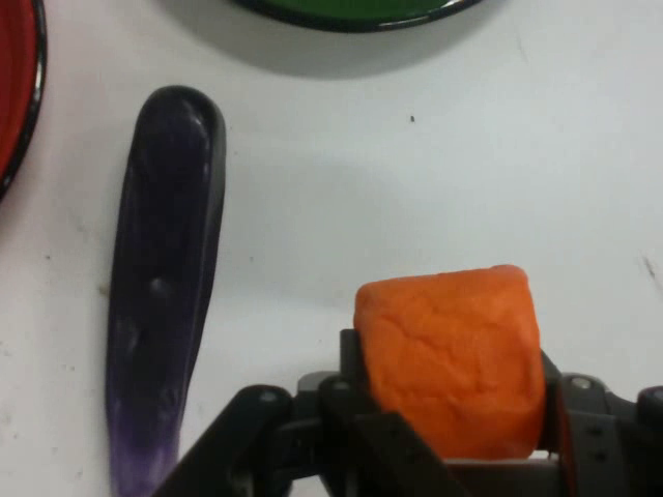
The image puts the surface at (x=353, y=56) at a depth of 11.3 inches.
The image puts the surface at (x=437, y=16) at a depth of 11.2 inches.
The image puts the surface at (x=349, y=72) at a depth of 11.3 inches.
The image puts the surface at (x=210, y=21) at a depth of 11.3 inches.
The image puts the surface at (x=596, y=358) at a depth of 10.6 inches.
The image puts the surface at (x=535, y=250) at a depth of 10.9 inches.
